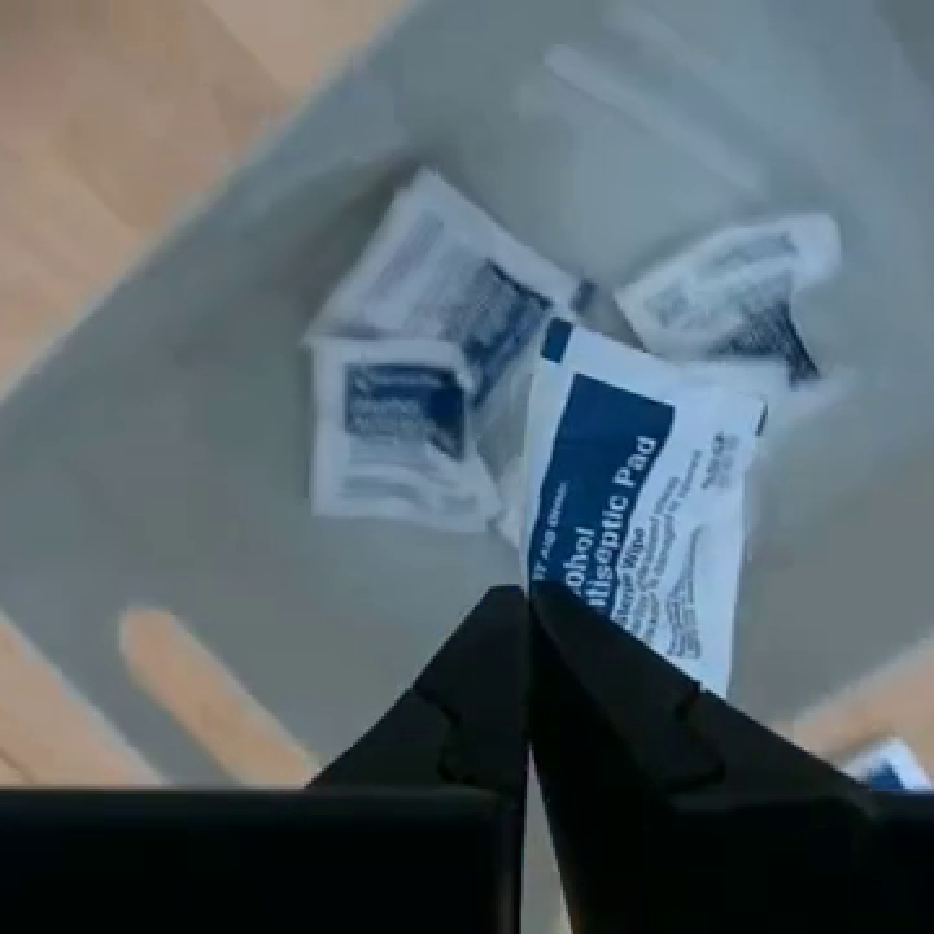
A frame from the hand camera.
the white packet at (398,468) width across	3.6 cm
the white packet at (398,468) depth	19.4 cm
